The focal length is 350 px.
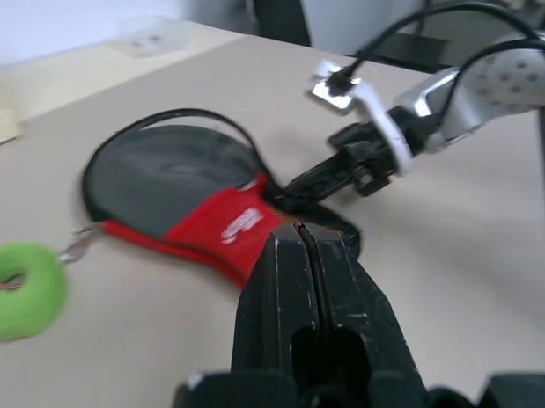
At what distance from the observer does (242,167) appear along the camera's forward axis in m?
0.36

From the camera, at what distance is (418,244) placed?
315 millimetres

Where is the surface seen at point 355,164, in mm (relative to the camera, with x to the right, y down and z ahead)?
(68, -32, 287)

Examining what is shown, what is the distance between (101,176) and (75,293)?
130 millimetres

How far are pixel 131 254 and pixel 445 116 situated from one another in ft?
0.90

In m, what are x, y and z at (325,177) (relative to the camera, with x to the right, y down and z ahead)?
(0.045, -0.023, 0.301)

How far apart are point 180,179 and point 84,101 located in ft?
0.79

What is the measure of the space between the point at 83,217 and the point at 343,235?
227 millimetres

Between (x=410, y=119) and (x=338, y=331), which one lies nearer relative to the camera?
(x=338, y=331)

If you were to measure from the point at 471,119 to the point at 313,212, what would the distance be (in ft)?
0.48

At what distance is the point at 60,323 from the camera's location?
0.749 feet

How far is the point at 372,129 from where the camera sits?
10.77 inches

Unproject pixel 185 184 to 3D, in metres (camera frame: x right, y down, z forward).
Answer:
(-0.084, -0.019, 0.333)

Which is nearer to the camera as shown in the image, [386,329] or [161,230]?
[386,329]

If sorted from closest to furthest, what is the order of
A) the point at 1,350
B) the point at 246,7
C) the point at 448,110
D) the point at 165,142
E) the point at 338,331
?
the point at 338,331, the point at 1,350, the point at 448,110, the point at 165,142, the point at 246,7

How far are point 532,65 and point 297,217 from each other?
203mm

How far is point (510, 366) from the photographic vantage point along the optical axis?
0.23m

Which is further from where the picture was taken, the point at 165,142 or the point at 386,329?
the point at 165,142

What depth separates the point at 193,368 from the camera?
0.21 metres

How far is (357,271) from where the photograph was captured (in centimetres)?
7.1

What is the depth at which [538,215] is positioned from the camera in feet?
1.17

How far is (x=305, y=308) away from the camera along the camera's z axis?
2.47 inches

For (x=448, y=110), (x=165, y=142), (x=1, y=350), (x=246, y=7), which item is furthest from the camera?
(x=246, y=7)
